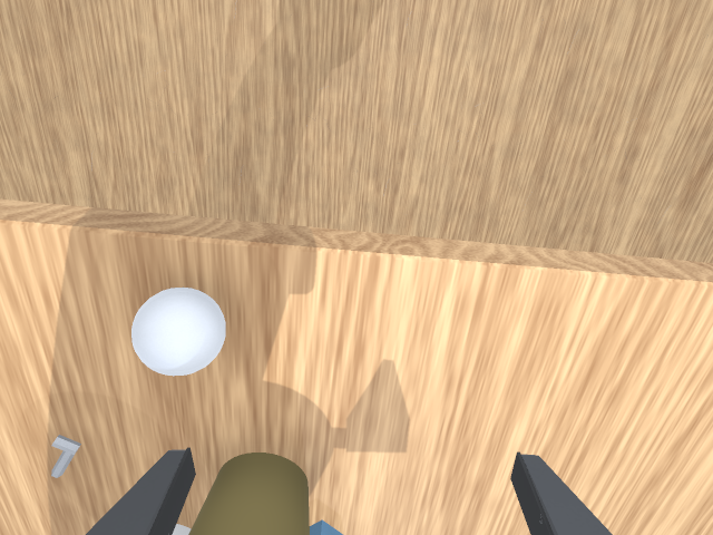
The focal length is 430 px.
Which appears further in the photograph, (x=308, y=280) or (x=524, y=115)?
(x=524, y=115)

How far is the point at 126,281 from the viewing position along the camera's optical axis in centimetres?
22.5

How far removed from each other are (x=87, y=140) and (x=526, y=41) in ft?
3.17

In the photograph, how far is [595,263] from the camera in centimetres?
23.3

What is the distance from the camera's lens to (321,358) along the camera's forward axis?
0.25 metres

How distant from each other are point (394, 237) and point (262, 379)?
113 millimetres

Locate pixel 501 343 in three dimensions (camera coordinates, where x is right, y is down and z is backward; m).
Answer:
(0.081, 0.043, -0.242)

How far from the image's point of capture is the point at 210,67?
0.90m

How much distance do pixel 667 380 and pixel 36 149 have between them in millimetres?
1210

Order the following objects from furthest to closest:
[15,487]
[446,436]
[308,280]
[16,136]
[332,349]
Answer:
1. [16,136]
2. [15,487]
3. [446,436]
4. [332,349]
5. [308,280]

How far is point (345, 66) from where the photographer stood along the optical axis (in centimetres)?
90.1

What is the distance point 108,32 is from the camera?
87.5 centimetres

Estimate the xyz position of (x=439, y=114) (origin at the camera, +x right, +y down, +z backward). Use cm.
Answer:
(18.0, -33.3, -94.4)

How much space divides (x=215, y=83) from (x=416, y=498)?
2.924 ft

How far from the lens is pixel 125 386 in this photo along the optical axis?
25.8 centimetres

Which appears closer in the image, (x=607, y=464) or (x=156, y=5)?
(x=607, y=464)

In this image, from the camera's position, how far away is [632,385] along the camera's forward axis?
25.6cm
